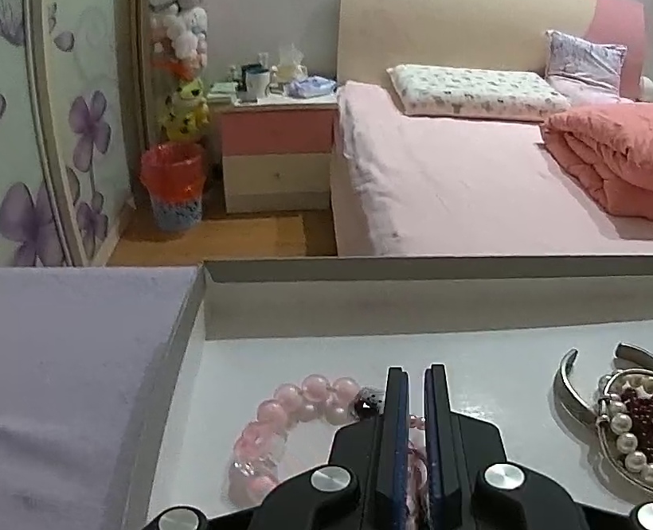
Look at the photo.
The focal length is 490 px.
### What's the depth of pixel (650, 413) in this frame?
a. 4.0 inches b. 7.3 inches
b

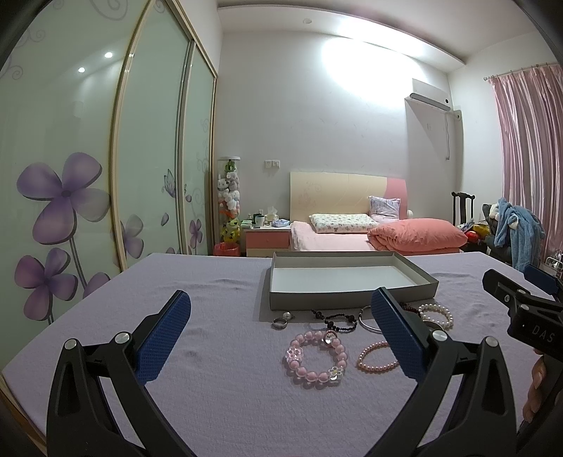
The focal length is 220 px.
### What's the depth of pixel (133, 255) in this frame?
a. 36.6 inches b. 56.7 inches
a

